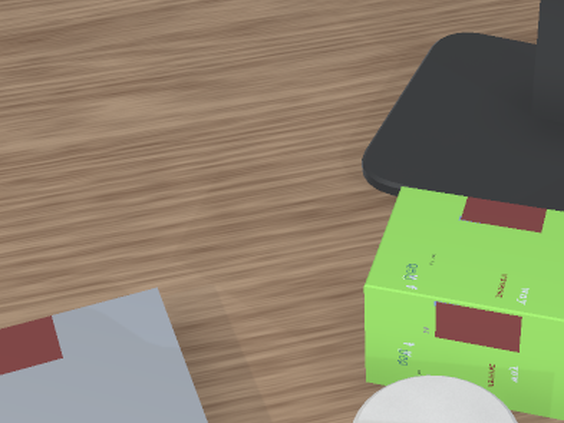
- Is the spot at pixel <372, 215> nearer the camera than the box at <507, 303>, or is it the reverse? Format: JSON
- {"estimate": "box at <507, 303>"}
- Hey, which is nearer the camera, the spot at pixel <88, 244> or the spot at pixel <73, 9>? Format: JSON
- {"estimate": "spot at pixel <88, 244>"}
- What is the depth value of the spot at pixel <13, 276> (centimetres)? Format: JSON
- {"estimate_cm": 71.9}
- Could you estimate how far the spot at pixel <297, 250> is from the camera (centimetres)? Format: JSON
- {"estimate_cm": 72.2}
- Calculate the distance from the box at <507, 303> to the spot at pixel <543, 144>. Answer in centimetres. Format: JSON
- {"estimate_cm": 20.2}
